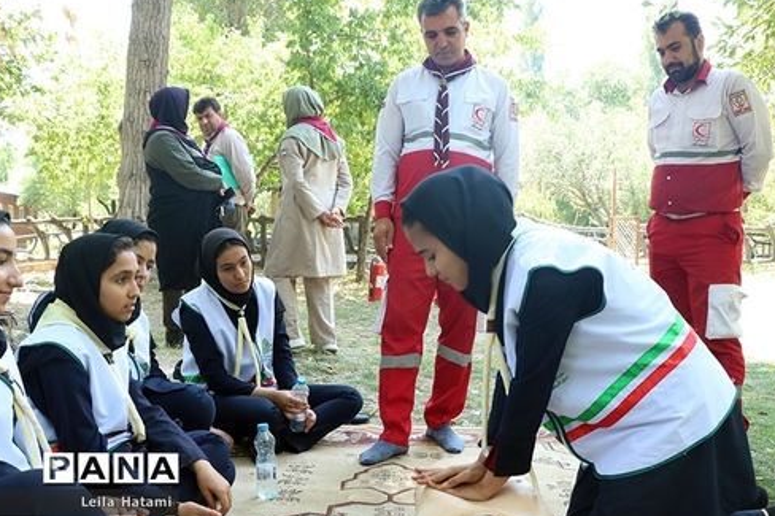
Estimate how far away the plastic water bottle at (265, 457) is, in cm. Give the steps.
Edge pixels: (262, 422), (268, 500)
Physical span ≈ 29.3 cm
Span in pixels = √((268 − 262)² + (500 − 422)²) = 78 px
Focal length ≈ 790 px
Depth = focal length × physical span / span in pixels = 790 × 29.3 / 78 = 296.8 cm
